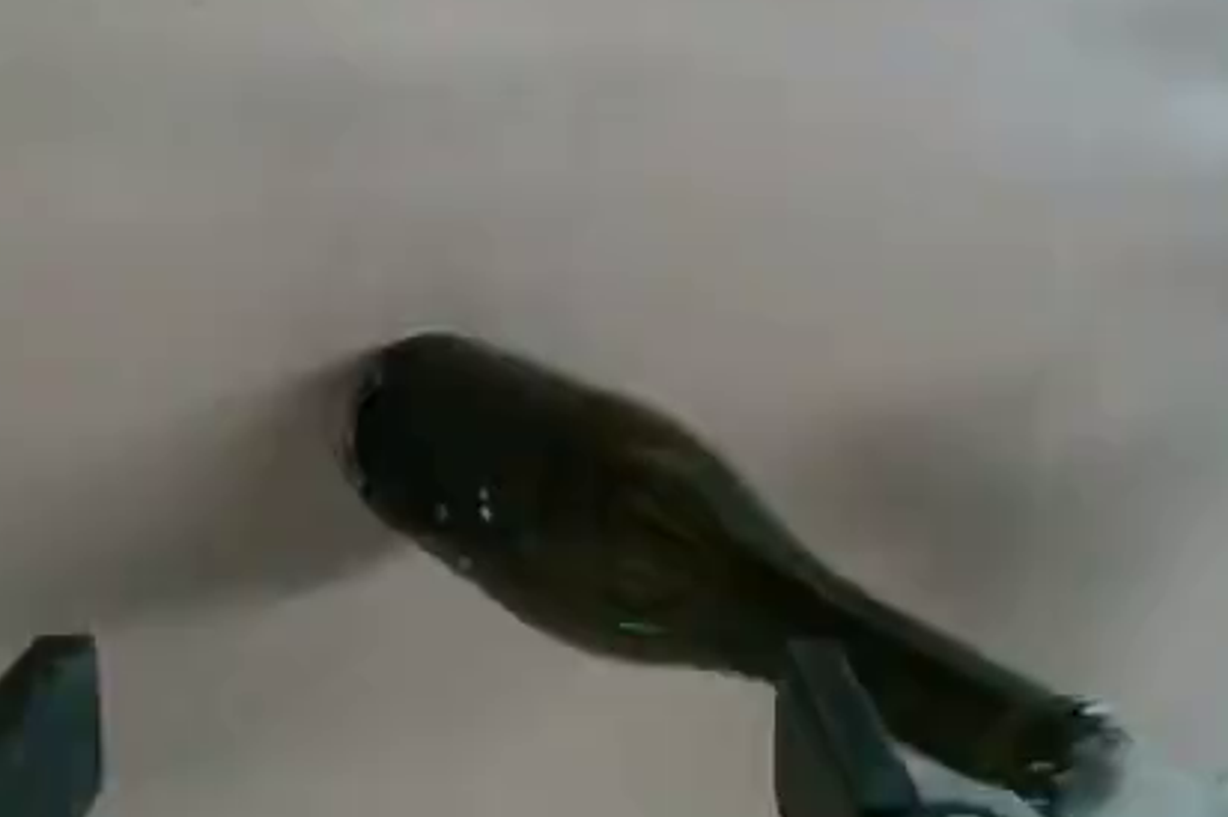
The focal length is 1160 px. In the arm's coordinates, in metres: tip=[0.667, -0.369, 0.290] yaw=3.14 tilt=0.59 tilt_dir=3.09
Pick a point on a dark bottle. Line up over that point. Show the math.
Dark bottle: at (549, 487)
Where the gripper would land: (23, 324)
Gap right in the image ≈ 0.135 m
Gap up in the image ≈ -0.049 m
Image right, in the arm's axes = (cos(yaw), sin(yaw)) = (cos(3.14), sin(3.14)) = (-1.000, 0.002)
Image up, in the arm's axes = (-sin(yaw), cos(yaw)) = (-0.002, -1.000)
Move = gap right × image right + gap up × image up = 0.135 × (-1.000, 0.002) + (-0.049) × (-0.002, -1.000) = (-0.135, 0.049) m
New position = tip + move = (0.667, -0.369) + (-0.135, 0.049) = (0.532, -0.320) m
Distance to move = √((-0.135)² + 0.049²) = 0.144 m
Lined up before moving (within 0.02 m)? 0.144 ≥ 0.02, so no
